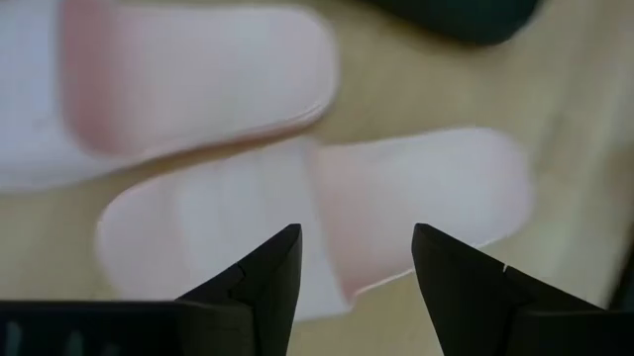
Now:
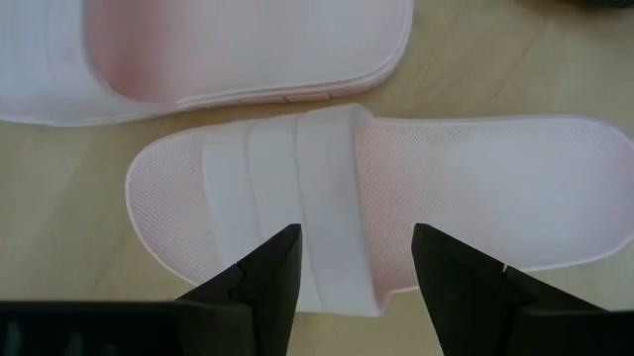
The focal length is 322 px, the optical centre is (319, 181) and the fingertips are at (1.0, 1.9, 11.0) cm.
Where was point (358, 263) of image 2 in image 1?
[324, 269]
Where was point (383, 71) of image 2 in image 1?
[323, 106]
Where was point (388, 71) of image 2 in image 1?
[327, 106]
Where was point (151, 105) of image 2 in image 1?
[119, 158]
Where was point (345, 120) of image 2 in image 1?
[298, 151]
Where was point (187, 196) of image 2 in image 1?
[161, 235]
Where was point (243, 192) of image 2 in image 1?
[216, 222]
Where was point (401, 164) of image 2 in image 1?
[349, 179]
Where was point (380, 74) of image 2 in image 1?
[321, 109]
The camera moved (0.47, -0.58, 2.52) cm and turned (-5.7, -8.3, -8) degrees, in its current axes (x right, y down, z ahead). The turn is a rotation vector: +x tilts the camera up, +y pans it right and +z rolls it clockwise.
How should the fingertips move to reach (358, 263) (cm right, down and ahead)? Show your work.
Same point in image 1: (324, 269)
Lens distortion: small
Corrected for the turn = (324, 269) rotated by (5.7, 8.3, 8) degrees = (360, 239)
Disparity in y = 239 - 263 = -24 px
Pixels from centre = 239 - 181 = 58 px
Depth = (focal length * move down - pixels from centre * move ahead) / disparity = (322 * (-0.58) - 58 * 2.52) / (-24) = (-186.76 - 146.16) / (-24) = -332.92 / (-24) = 13.9 cm
Right of the camera = (x - centre x) * depth / focal length = (358 - 319) * 13.9 / 322 = 1.7 cm
Down from the camera = (y - centre y) * depth / focal length = (263 - 181) * 13.9 / 322 = 3.5 cm
From the fingertips = (right, down, depth) - fingertips = (1.7, 3.5, 13.9) - (1.0, 1.9, 11.0) = (0.7, 1.6, 2.9) cm
Between the fingers? no
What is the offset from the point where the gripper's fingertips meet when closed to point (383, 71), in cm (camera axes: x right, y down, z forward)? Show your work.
Same point in image 1: (323, 106)
Lens distortion: small
Corrected for the turn = (323, 106) rotated by (5.7, 8.3, 8) degrees = (384, 75)
Disparity in y = 75 - 71 = 4 px, too small to triangulate
Depth ~ 15.6 cm
Right of the camera = (x - centre x) * depth / focal length = (383 - 319) * 15.6 / 322 = 3.1 cm
Down from the camera = (y - centre y) * depth / focal length = (71 - 181) * 15.6 / 322 = -5.3 cm
From the fingertips = (right, down, depth) - fingertips = (3.1, -5.3, 15.6) - (1.0, 1.9, 11.0) = (2.1, -7.2, 4.6) cm
Between the fingers? no
